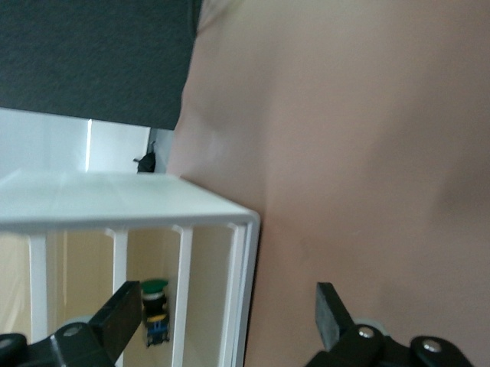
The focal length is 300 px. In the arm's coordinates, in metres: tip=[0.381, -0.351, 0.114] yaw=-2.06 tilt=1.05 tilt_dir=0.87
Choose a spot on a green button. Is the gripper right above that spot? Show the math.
Green button: pixel (155, 301)
Going straight down, the gripper lands at: (370, 273)
Error right in the image ≈ -0.262 m
Error up in the image ≈ -0.068 m
Image right, in the arm's axes = (cos(yaw), sin(yaw)) = (cos(-2.06), sin(-2.06)) = (-0.470, -0.883)
Image up, in the arm's axes = (-sin(yaw), cos(yaw)) = (0.883, -0.470)
Move = error right * image right + error up * image up = -0.262 * (-0.470, -0.883) + (-0.068) * (0.883, -0.470) = (0.063, 0.263) m
Goal = tip + move = (0.381, -0.351) + (0.063, 0.263) = (0.444, -0.088) m
Distance to move = sqrt(0.063^2 + 0.263^2) = 0.270 m
Lined up (within 0.02 m)? 0.270 >= 0.02, so no
